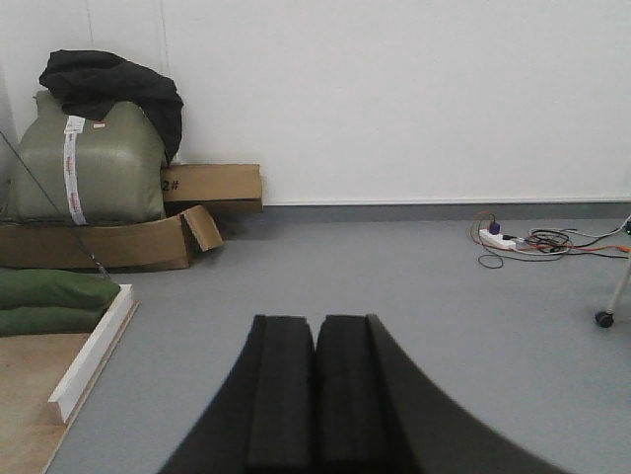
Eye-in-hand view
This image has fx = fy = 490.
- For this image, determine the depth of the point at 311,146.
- Maybe 258.5 cm.
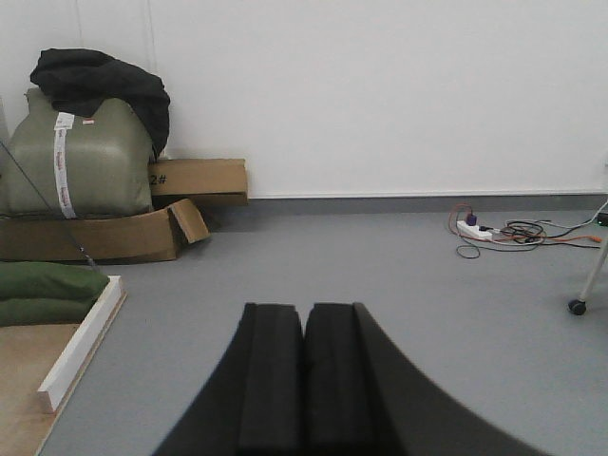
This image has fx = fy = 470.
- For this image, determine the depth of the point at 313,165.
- Maybe 263.4 cm.
